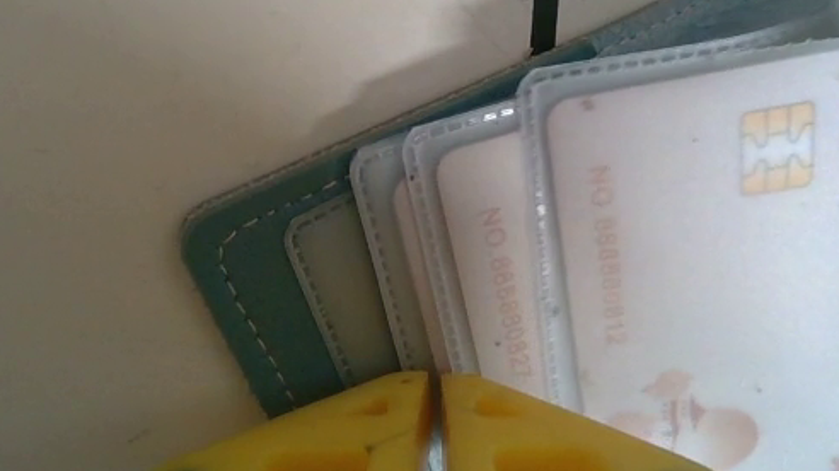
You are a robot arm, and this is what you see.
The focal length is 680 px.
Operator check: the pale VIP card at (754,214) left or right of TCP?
Right

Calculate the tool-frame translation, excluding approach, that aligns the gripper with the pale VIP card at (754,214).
41 mm to the right, 28 mm up

